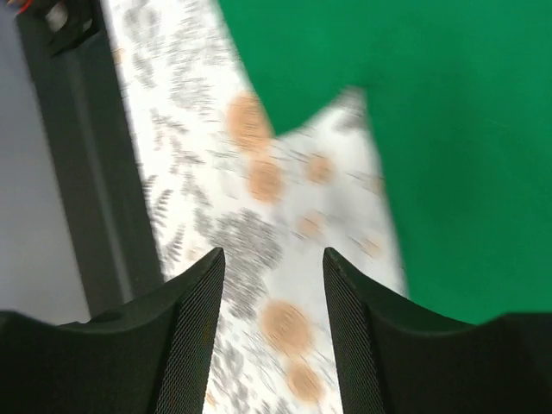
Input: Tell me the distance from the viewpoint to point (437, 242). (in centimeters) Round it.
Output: 19 centimeters
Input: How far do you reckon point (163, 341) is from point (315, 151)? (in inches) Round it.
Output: 6 inches
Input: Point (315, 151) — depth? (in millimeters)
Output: 213 millimeters
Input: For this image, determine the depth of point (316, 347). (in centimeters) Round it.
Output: 23 centimeters
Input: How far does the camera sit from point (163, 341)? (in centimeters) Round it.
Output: 7 centimeters
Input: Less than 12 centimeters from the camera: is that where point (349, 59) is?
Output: no
